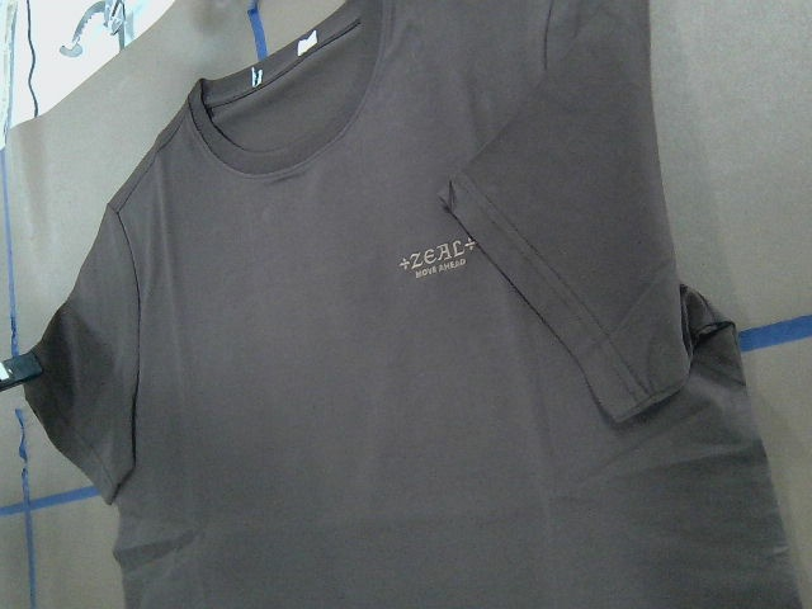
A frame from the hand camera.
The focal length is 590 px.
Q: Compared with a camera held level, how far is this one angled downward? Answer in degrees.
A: 59
